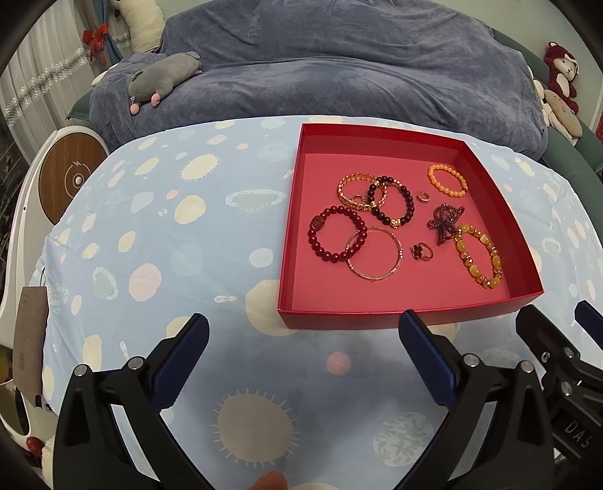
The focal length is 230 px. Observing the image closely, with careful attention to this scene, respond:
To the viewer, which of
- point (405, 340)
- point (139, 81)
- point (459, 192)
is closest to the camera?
point (405, 340)

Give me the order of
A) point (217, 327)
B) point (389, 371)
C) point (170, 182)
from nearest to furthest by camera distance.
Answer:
point (389, 371)
point (217, 327)
point (170, 182)

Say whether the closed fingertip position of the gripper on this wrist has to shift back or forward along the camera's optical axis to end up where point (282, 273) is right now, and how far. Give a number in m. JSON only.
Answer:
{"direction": "forward", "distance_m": 0.025}

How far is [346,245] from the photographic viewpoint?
22.0 centimetres

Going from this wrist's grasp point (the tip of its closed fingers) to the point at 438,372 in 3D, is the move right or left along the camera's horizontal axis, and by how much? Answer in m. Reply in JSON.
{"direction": "right", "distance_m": 0.051}

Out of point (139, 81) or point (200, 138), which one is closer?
point (200, 138)

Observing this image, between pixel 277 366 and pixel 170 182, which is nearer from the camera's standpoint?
pixel 277 366

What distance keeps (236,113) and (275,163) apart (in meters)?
0.598

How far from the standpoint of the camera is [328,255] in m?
0.210

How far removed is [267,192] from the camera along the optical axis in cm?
27.2

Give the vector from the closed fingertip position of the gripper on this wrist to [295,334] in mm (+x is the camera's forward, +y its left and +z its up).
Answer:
(48, 5, -37)

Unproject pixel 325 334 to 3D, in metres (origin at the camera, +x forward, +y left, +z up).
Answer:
(0.177, -0.019, -0.072)

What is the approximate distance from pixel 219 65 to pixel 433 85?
3.575ft

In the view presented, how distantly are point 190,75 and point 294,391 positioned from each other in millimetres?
1295

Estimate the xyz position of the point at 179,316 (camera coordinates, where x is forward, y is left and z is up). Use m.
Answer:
(0.189, 0.114, -0.067)

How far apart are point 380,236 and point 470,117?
85.2 cm

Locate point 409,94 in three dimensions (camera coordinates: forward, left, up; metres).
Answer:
(0.640, -0.387, 0.539)

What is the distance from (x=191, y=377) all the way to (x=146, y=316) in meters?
0.081

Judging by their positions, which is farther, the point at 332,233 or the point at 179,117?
the point at 179,117

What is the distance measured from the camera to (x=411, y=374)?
15.0cm

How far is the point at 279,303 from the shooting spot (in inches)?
5.65

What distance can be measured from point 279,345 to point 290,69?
0.982 m

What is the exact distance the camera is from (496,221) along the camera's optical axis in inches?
7.96

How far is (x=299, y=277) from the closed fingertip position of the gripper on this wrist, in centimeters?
7.6

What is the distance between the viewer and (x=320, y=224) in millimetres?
232

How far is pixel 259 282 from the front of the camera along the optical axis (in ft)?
0.675

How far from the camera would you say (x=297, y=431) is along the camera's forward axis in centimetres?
13.3
